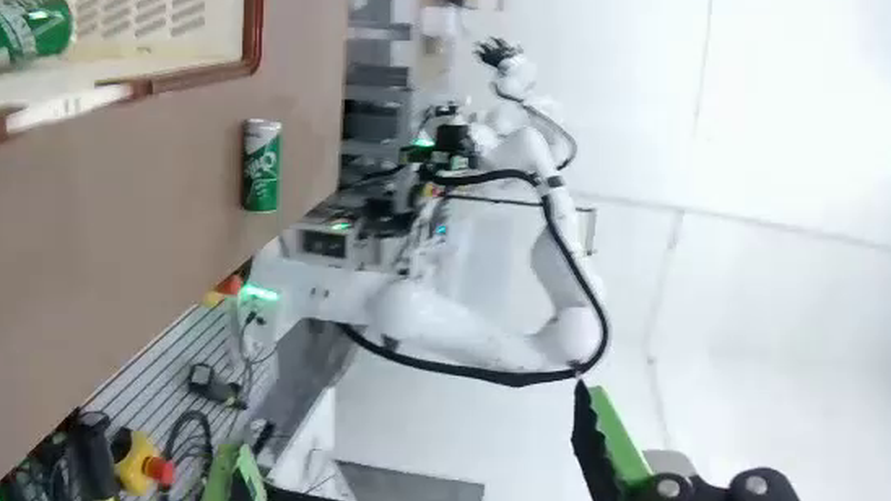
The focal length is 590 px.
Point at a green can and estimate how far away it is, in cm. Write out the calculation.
Pixel: (262, 135)
Edges: (261, 119), (261, 212)
Apparent size = 212 - 119 = 93 px
Physical size ≈ 13.6 cm
Depth = focal length × physical size / apparent size = 590 × 13.6 / 93 = 86.3 cm
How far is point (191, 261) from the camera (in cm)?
73.8
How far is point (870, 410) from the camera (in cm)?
343.1
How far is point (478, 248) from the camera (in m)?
3.033
